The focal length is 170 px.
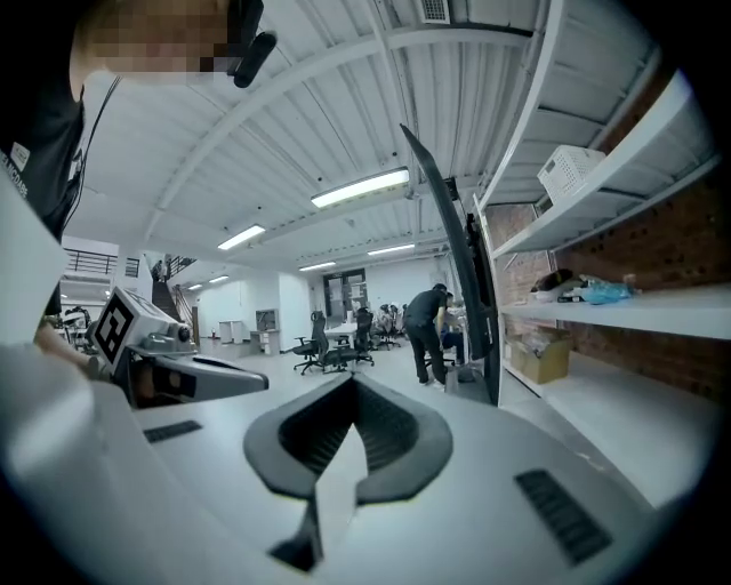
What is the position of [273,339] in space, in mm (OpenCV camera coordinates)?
(-2185, 1269, 4297)

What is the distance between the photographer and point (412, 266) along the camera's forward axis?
455.4 centimetres

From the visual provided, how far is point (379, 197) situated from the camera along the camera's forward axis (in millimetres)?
2498

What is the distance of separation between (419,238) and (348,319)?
2704mm

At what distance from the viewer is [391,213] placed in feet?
10.375

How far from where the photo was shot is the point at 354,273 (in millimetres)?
4541

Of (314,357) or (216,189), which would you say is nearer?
(216,189)

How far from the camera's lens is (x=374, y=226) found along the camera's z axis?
3.653 m

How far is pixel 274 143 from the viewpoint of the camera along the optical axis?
1.388 m

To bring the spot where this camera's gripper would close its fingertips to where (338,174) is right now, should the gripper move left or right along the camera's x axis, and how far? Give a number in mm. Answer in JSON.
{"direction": "left", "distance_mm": 213}

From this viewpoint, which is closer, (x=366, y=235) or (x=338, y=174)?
(x=338, y=174)

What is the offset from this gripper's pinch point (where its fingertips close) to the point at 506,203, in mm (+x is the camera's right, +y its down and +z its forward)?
(1296, -809, 991)

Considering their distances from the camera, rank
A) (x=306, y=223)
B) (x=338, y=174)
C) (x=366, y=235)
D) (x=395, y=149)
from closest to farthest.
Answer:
(x=395, y=149) < (x=338, y=174) < (x=306, y=223) < (x=366, y=235)

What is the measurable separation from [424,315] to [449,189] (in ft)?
4.610

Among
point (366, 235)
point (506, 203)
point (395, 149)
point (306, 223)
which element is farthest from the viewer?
point (366, 235)

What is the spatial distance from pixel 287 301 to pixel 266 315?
2.420 ft

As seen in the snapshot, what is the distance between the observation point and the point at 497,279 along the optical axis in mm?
1119

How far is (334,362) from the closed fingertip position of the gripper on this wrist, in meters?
2.491

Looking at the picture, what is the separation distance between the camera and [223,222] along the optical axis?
2.477 metres

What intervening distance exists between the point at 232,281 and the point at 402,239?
5130 millimetres

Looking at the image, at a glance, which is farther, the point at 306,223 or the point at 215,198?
the point at 306,223

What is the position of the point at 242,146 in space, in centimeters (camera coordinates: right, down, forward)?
(-118.6, -154.0, 129.9)

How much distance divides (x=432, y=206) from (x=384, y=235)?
1.458 metres

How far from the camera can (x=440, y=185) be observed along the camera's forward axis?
377mm

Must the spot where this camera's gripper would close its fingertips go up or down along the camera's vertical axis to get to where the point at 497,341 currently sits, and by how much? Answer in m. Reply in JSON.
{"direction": "down", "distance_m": 0.180}

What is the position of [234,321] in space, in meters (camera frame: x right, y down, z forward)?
(-3.652, 0.882, 4.594)

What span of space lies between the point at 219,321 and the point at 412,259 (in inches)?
243.33
